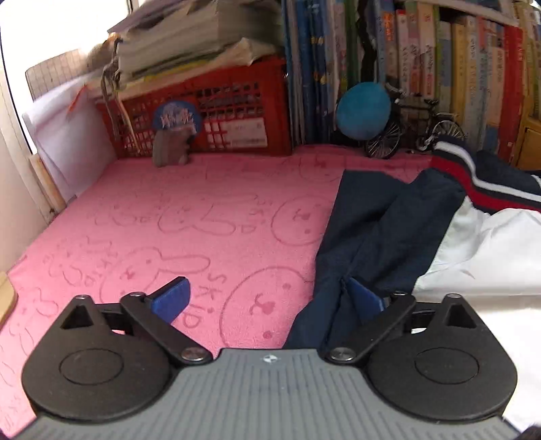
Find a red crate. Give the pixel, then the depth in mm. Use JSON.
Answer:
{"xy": [210, 112], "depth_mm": 347}

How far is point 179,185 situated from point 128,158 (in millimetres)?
216

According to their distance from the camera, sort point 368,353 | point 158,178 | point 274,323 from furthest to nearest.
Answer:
point 158,178 → point 274,323 → point 368,353

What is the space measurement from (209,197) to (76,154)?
31.6 cm

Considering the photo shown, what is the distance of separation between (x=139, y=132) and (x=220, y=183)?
0.752 ft

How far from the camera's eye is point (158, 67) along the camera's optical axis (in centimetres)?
27.2

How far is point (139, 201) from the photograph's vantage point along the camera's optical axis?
306mm

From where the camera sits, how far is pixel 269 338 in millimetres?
146

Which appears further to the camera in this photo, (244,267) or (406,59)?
(406,59)

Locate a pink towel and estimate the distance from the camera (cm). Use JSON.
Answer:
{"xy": [202, 220], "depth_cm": 25.3}

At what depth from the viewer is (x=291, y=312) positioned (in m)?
0.16

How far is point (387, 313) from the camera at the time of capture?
78 mm

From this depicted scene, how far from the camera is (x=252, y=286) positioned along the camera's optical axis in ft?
0.59

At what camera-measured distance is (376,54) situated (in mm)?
266

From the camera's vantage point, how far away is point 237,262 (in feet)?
0.66

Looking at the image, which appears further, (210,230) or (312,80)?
(312,80)

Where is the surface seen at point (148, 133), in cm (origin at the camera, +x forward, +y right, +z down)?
(39.7, -21.7, -15.2)

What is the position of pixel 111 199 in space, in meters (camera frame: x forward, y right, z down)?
(0.328, -0.239, -0.029)

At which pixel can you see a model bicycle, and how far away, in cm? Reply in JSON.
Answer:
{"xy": [412, 128], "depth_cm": 30.4}

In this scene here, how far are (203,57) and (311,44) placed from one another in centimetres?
13.9
